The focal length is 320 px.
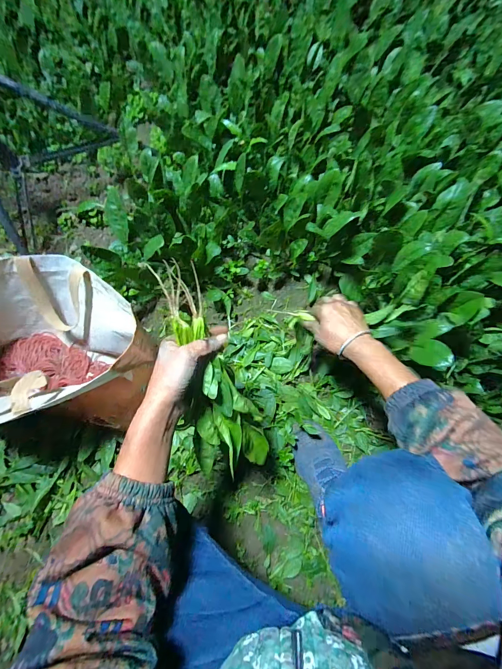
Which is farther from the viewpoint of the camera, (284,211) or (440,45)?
(440,45)

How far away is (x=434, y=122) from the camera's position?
642 mm

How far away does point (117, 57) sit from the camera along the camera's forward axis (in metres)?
0.798

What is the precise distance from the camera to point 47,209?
80.5 centimetres

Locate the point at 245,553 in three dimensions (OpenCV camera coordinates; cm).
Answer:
(-1.1, 42.5, 62.0)

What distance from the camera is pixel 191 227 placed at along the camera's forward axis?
2.195ft

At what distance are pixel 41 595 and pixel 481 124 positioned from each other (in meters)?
1.006

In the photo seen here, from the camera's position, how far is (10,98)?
796 mm

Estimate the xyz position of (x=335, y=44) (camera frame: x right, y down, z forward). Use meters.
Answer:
(0.222, -0.763, 0.839)

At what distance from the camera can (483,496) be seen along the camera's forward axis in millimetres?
286

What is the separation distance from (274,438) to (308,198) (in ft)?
1.597

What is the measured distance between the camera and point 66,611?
282mm

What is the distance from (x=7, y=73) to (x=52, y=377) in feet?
2.423

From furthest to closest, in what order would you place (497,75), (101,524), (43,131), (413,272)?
(43,131) → (497,75) → (413,272) → (101,524)

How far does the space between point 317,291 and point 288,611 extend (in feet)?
1.905

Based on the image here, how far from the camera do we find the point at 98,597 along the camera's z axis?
0.287 meters

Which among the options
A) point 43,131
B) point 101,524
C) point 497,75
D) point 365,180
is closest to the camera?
point 101,524

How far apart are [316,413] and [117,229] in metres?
0.573

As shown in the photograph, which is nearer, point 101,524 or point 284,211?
point 101,524

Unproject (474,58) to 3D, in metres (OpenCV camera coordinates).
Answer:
(0.537, -0.663, 0.767)

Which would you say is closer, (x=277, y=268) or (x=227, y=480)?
(x=227, y=480)

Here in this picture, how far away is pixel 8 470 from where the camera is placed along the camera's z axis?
621 millimetres

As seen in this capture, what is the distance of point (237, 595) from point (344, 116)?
0.928m
